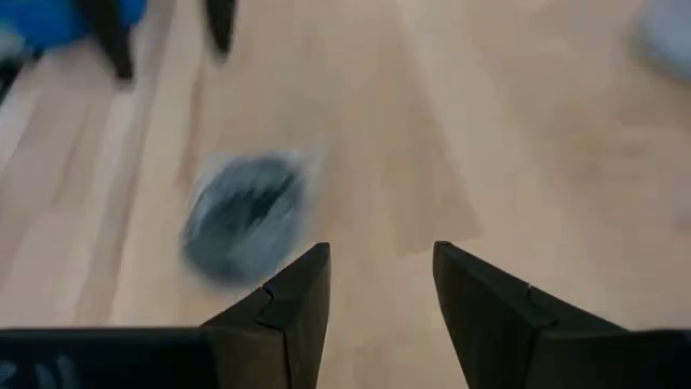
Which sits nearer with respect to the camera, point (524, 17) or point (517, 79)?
point (517, 79)

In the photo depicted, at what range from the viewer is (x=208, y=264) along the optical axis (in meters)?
0.217

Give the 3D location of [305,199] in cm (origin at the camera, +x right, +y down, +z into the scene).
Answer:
(-3.1, 0.2, 24.9)

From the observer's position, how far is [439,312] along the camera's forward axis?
0.195 m

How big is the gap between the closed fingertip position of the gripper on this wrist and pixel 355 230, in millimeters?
121

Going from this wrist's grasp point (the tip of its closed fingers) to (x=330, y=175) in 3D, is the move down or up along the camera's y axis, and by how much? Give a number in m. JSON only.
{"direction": "up", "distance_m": 0.034}

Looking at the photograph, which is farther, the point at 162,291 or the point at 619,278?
the point at 162,291

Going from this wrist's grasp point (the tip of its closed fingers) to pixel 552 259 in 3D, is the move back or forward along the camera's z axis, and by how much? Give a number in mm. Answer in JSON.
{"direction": "forward", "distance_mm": 87}

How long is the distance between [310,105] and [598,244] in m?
0.221

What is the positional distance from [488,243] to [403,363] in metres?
0.085

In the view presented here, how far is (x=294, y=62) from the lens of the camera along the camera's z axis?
31.0 cm

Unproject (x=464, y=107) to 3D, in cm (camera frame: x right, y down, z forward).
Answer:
(8.8, -6.7, 26.1)

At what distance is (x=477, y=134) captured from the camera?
0.814 ft

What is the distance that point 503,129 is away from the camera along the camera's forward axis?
0.806ft

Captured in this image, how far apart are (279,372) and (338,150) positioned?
0.218m

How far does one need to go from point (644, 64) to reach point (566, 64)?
0.048 metres

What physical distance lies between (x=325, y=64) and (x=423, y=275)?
0.197 metres

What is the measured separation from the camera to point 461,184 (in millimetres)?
231

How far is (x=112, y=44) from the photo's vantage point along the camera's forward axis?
0.195 metres

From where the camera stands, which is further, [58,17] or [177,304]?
[58,17]

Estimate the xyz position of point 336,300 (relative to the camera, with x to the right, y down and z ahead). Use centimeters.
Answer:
(-0.7, 6.3, 21.0)

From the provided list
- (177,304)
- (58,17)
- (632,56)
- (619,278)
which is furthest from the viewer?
(58,17)

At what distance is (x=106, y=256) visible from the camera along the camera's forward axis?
26.0 centimetres

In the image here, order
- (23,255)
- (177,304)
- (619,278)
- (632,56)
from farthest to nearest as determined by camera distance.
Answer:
(23,255), (632,56), (177,304), (619,278)

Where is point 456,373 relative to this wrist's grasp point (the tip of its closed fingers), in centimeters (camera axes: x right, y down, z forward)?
(4.6, 7.3, 7.0)

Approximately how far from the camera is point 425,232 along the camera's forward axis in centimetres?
22.0

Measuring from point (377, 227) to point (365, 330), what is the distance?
6.4cm
